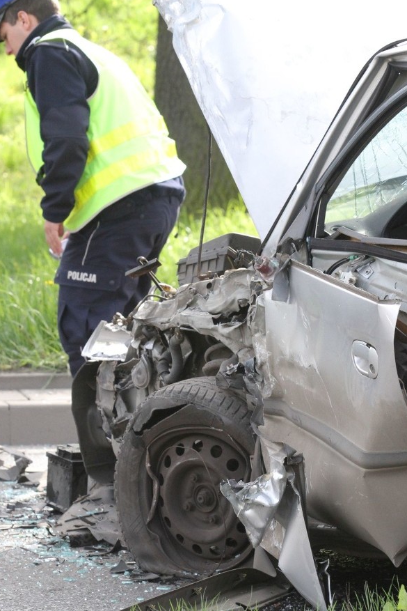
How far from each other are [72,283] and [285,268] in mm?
4148

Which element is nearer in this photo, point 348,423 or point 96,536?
point 348,423

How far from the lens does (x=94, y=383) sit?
999 cm

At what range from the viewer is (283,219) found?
7.73m

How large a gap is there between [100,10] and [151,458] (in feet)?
83.0

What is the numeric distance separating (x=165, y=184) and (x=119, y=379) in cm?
215

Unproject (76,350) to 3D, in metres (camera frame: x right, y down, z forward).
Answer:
(-0.61, 0.22, 11.45)

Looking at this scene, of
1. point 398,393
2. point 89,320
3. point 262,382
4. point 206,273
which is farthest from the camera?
point 89,320

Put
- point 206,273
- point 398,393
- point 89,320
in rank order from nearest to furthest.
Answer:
point 398,393 < point 206,273 < point 89,320

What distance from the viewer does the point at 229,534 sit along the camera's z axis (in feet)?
26.3

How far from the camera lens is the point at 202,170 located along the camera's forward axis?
21209 millimetres

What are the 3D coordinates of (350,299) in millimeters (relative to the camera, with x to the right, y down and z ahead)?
(403, -17, 6558)

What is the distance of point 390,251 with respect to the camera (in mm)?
7116

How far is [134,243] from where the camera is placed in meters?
11.3

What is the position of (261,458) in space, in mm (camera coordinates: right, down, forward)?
(187, 487, 7643)

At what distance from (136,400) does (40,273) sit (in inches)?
333

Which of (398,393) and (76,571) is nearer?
(398,393)

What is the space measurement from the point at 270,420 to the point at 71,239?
4.14 metres

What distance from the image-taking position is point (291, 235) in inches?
302

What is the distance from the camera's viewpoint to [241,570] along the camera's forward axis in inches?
297

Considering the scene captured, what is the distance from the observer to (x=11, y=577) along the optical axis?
8513mm

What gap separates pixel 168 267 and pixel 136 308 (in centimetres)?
813

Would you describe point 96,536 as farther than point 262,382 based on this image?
Yes
